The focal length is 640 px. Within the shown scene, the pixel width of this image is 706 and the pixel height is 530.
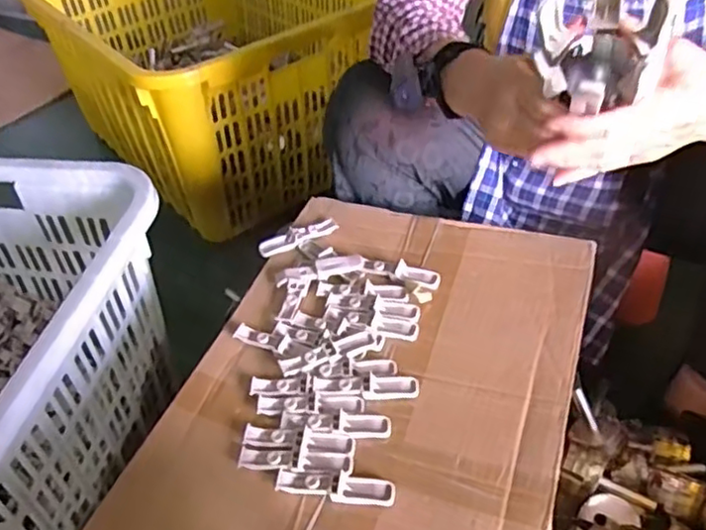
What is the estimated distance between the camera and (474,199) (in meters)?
0.882

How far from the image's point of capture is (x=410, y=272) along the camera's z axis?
71.3 cm

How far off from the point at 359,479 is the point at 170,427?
185 mm

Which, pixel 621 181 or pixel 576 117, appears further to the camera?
pixel 621 181

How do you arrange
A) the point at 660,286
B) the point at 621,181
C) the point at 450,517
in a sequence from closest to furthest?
1. the point at 450,517
2. the point at 621,181
3. the point at 660,286

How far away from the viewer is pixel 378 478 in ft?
1.767

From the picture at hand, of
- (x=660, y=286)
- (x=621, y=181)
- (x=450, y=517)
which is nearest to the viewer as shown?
(x=450, y=517)

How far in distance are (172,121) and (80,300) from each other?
0.562m

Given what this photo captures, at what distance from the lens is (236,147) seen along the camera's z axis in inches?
47.53

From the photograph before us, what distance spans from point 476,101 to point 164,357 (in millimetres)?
573

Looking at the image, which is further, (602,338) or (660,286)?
(660,286)

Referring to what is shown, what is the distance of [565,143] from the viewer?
1.717 ft

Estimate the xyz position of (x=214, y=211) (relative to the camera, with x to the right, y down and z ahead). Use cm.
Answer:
(-28.0, -10.7, 128.1)

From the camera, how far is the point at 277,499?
20.91 inches

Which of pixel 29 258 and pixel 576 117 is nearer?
pixel 576 117

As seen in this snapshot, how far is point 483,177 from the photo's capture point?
87.5 cm

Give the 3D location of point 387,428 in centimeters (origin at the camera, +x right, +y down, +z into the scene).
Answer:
(3.1, 14.8, 57.9)

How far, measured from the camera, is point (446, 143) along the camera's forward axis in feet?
2.635

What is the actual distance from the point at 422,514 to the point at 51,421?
39.5cm

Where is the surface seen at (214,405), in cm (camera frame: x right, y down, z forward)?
(-13.5, 13.7, 61.0)

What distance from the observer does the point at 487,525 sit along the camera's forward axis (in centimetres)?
50.5

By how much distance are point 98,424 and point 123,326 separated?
0.400 feet

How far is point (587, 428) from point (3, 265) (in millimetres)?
881
